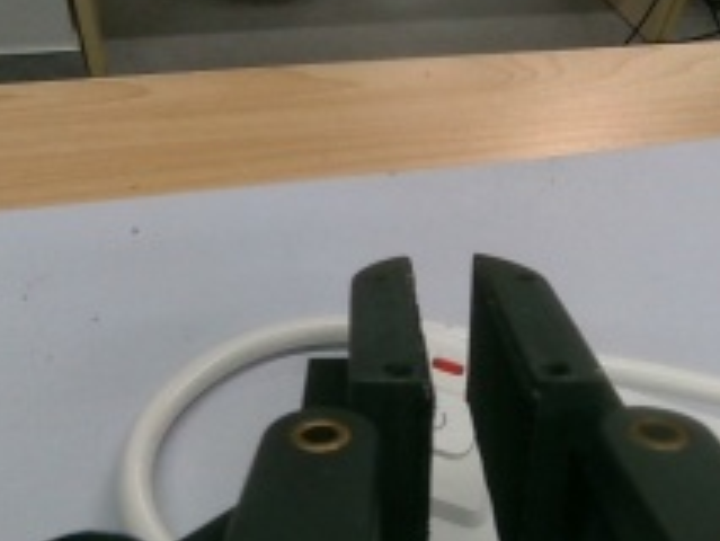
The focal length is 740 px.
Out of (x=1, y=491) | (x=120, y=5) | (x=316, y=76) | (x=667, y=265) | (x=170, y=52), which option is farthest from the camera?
(x=120, y=5)

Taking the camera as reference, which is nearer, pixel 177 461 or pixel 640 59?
pixel 177 461

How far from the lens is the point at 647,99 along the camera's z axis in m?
0.326

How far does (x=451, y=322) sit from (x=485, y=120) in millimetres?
132

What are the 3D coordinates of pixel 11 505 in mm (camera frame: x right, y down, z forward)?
(-73, 50, 154)

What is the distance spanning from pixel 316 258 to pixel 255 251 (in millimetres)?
17

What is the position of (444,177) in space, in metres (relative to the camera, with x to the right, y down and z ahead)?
(0.028, -0.030, 0.241)

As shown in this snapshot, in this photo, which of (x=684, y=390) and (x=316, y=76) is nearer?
(x=684, y=390)

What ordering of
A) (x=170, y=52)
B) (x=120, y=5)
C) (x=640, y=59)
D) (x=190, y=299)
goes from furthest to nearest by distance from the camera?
1. (x=120, y=5)
2. (x=170, y=52)
3. (x=640, y=59)
4. (x=190, y=299)

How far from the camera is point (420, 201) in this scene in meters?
0.232

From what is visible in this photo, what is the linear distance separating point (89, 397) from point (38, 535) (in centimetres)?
3.4

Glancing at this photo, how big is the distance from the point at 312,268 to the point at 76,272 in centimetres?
6.4

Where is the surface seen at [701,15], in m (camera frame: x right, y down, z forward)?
(0.762, -0.570, 1.629)

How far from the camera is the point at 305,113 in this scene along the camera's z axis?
0.295 meters

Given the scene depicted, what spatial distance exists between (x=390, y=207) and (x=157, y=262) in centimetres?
7.2

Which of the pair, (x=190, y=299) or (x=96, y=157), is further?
(x=96, y=157)

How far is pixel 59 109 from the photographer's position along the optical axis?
0.924 feet

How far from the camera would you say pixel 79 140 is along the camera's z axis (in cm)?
27.1

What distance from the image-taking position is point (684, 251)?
22.7 cm

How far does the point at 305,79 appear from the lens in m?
0.311

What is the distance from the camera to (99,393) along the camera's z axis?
174 millimetres

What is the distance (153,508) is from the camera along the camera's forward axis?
0.148 m

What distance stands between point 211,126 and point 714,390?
0.650 ft
